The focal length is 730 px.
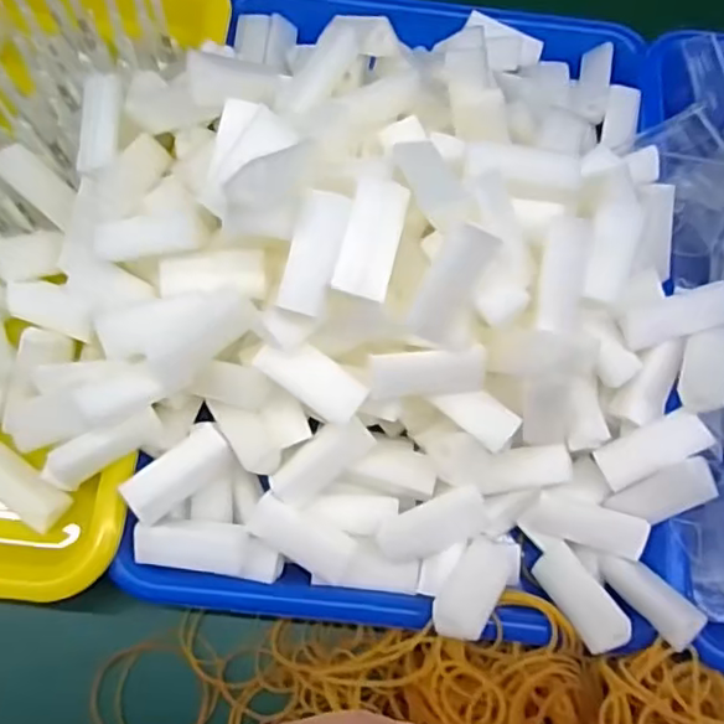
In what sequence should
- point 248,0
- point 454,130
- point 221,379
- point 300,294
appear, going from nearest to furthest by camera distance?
point 300,294
point 221,379
point 454,130
point 248,0

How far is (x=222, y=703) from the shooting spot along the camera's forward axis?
318mm

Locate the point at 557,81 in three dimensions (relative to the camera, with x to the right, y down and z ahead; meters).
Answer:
(0.109, -0.157, 0.409)

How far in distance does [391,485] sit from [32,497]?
0.155 metres

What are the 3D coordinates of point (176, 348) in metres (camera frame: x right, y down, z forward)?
(-0.071, -0.005, 0.280)

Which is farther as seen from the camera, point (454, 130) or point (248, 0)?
point (248, 0)

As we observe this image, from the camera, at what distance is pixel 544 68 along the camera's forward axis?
41.3cm

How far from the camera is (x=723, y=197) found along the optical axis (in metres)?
0.363

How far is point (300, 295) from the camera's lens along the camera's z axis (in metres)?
0.269

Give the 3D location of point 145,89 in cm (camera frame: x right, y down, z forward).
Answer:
(-9.9, -12.4, 33.5)

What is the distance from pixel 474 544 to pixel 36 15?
0.340 m

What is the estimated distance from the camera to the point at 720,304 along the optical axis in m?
0.313

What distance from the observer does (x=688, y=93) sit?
39.2 centimetres

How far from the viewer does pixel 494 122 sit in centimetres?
32.6

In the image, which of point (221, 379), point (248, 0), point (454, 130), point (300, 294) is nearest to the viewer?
point (300, 294)

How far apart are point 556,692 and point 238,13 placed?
37.5 centimetres

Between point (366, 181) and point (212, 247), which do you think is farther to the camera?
point (212, 247)

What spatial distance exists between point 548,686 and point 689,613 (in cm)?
6.4

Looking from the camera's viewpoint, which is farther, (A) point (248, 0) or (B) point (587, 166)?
(A) point (248, 0)

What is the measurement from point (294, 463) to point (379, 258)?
0.094 m

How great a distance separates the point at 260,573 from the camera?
30.6 cm

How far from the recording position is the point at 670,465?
0.302 m

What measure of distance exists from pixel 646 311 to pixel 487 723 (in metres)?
0.181
